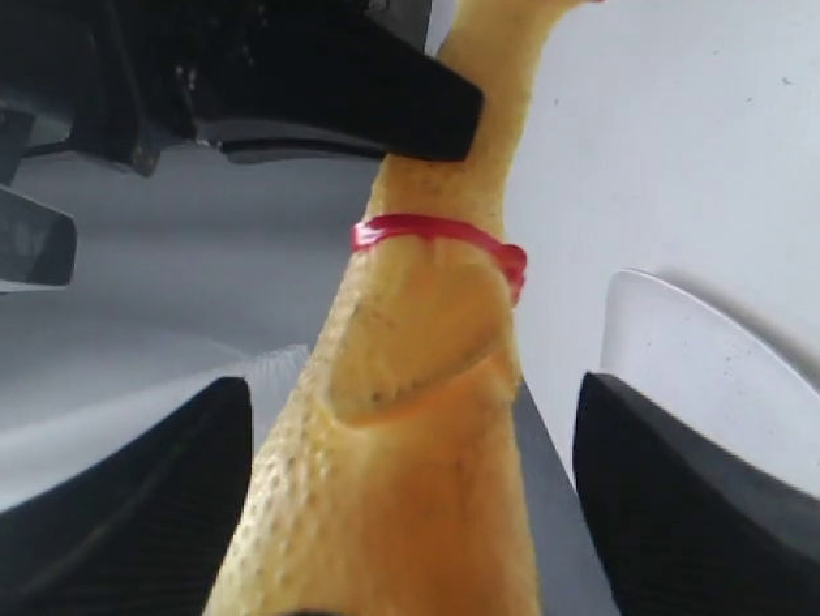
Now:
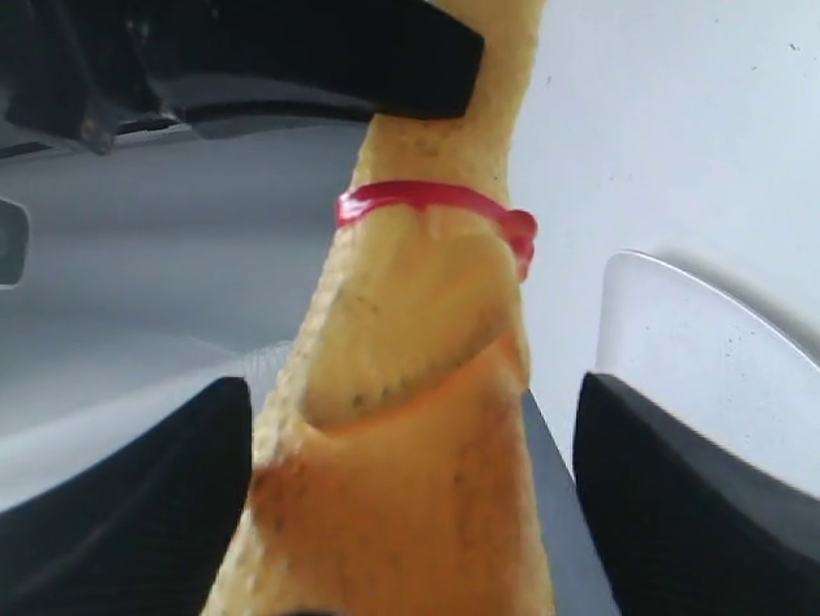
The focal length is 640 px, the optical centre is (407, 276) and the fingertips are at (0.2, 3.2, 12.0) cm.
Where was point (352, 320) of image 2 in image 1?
[369, 331]
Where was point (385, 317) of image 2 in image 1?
[398, 330]
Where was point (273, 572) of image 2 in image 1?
[302, 537]
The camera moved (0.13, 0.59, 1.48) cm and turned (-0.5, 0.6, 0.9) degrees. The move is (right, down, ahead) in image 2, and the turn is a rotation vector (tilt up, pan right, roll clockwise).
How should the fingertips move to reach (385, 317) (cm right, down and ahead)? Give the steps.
Same point in image 1: (398, 330)
Lens distortion: small
With the camera's turn undone = (398, 330) rotated by (0.5, -0.6, -0.9) degrees = (392, 325)
Parallax in y = 325 - 317 = 8 px, too small to triangulate
Depth ≈ 11.3 cm
Right of the camera = (x - centre x) × depth / focal length = (385 - 407) × 11.3 / 640 = -0.4 cm
Down from the camera = (y - centre y) × depth / focal length = (317 - 276) × 11.3 / 640 = 0.7 cm
Offset = (right, down, depth) - fingertips = (-0.4, 0.7, 11.3) - (0.2, 3.2, 12.0) = (-0.6, -2.5, -0.7) cm
Between the fingers? no
